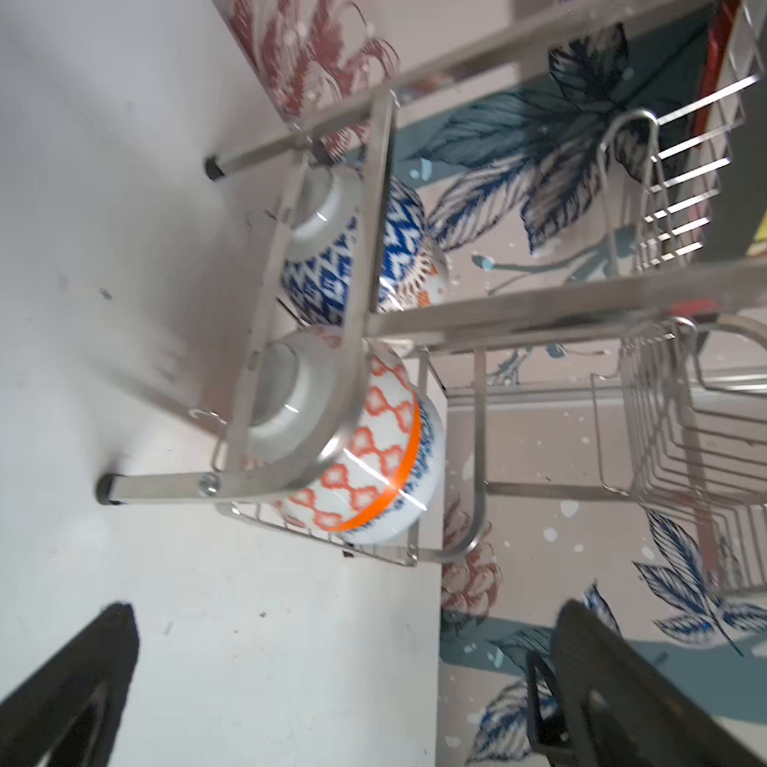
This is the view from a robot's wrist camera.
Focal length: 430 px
<question>Verify: TCP axis passes within 5 cm of the orange-white patterned bowl seen at x=367, y=496. Reply YES or NO.</question>
<answer>NO</answer>
<question>Estimate how much forward motion is left before the fingertips draw even with the orange-white patterned bowl seen at x=367, y=496. (Unit: cm) Digits only.</question>
<answer>11.1</answer>
